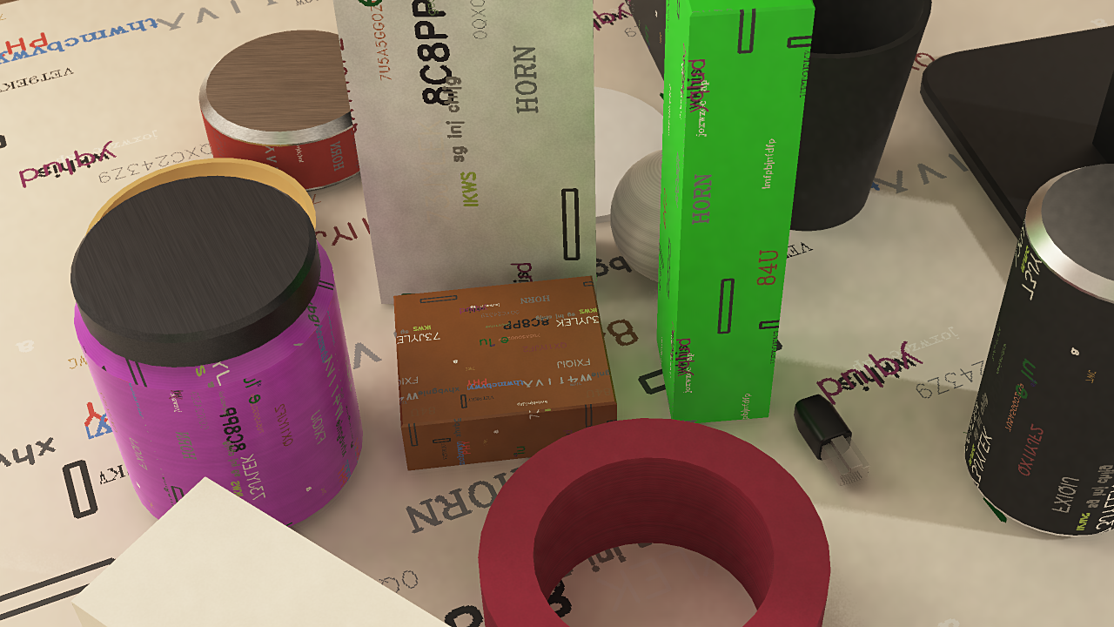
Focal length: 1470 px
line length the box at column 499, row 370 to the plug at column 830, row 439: 12.5 centimeters
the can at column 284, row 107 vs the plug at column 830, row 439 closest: The plug
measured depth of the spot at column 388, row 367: 58.9 centimeters
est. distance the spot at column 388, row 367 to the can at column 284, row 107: 14.0 centimeters
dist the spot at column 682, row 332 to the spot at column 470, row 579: 11.5 centimeters
